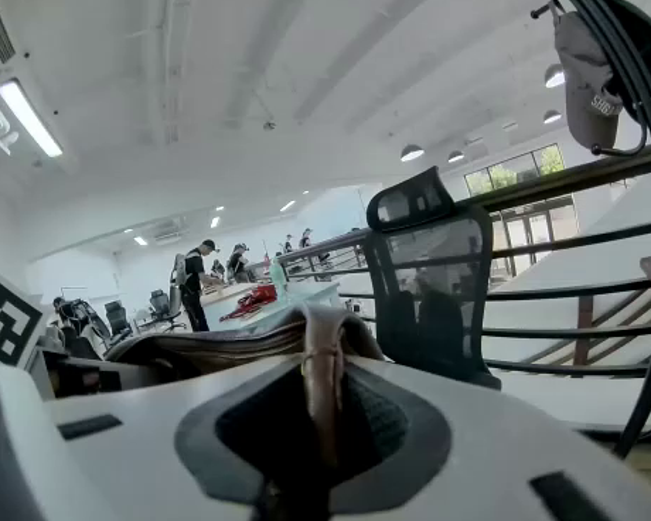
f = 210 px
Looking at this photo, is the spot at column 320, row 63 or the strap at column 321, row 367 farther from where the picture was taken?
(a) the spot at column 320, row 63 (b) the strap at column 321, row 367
(a) the spot at column 320, row 63

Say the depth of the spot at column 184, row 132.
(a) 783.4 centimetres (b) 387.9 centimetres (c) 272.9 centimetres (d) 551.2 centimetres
(c) 272.9 centimetres

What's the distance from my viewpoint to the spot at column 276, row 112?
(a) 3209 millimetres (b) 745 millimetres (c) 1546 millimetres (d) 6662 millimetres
(a) 3209 millimetres

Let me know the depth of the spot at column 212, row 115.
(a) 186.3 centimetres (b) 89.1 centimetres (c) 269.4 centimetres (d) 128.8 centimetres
(c) 269.4 centimetres

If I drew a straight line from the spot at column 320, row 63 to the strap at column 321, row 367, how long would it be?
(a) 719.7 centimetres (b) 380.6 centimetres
(b) 380.6 centimetres

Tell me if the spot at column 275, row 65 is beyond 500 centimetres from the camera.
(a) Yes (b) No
(b) No

